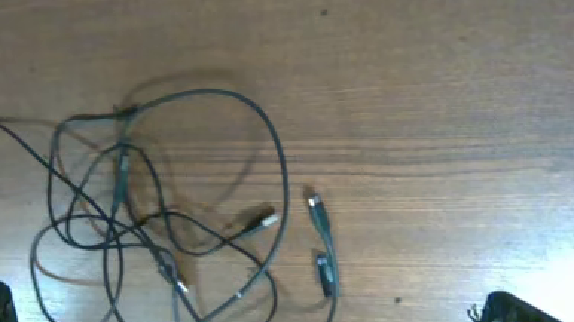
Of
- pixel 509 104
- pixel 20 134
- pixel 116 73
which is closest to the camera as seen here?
pixel 509 104

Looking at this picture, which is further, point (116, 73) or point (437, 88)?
point (116, 73)

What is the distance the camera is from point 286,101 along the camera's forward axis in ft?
1.25

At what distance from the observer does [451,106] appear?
1.177 ft

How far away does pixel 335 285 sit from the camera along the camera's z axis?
0.40 m

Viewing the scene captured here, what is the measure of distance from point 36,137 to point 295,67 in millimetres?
249

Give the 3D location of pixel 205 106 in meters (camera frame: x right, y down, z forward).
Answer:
(-0.067, -0.045, 0.393)

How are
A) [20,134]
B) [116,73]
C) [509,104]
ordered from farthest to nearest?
[20,134] → [116,73] → [509,104]

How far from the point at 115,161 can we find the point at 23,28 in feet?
0.48

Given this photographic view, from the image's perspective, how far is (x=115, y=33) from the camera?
39.5cm

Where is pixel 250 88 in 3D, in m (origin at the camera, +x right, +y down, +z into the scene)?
(-0.030, -0.058, 0.383)

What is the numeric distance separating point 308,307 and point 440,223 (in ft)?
0.42

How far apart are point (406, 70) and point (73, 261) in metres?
0.34

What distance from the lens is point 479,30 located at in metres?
0.34

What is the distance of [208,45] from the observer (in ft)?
1.25

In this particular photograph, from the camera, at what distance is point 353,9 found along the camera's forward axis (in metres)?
0.36

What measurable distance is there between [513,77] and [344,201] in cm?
15.1

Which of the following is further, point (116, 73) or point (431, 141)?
point (116, 73)

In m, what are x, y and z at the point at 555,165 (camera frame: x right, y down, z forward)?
(0.189, 0.003, 0.354)

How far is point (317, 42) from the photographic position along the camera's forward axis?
36.6 cm

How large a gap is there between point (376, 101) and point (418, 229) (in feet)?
0.34

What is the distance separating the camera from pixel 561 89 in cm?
34.4

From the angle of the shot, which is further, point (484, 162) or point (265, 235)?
point (265, 235)
